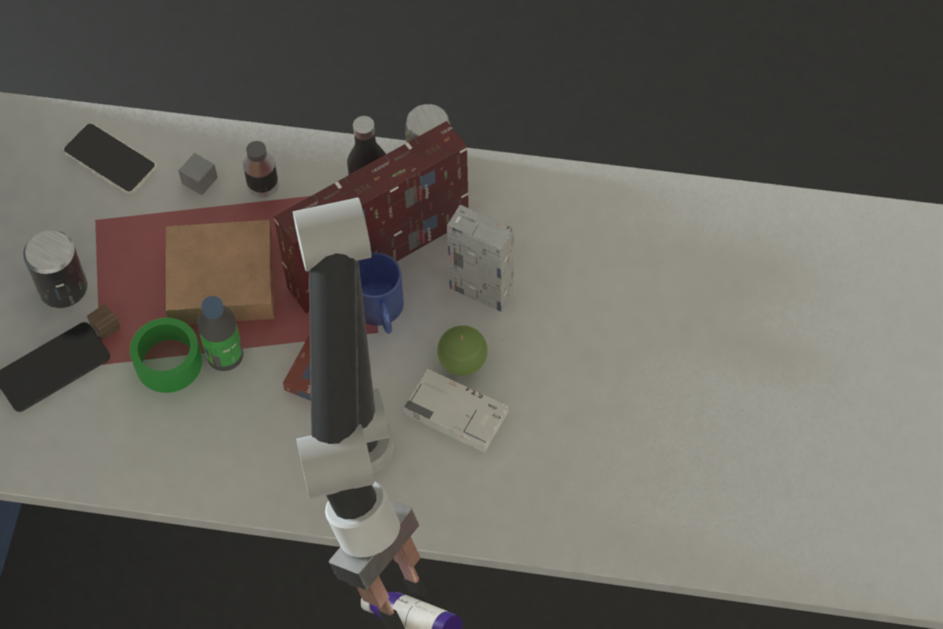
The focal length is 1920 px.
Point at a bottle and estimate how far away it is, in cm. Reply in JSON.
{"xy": [219, 334], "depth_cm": 270.1}
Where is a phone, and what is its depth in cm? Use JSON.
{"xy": [52, 366], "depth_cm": 279.0}
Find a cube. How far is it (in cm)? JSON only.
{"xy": [103, 322], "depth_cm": 279.8}
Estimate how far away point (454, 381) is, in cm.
275.4
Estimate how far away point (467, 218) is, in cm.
270.7
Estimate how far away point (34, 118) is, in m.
3.018
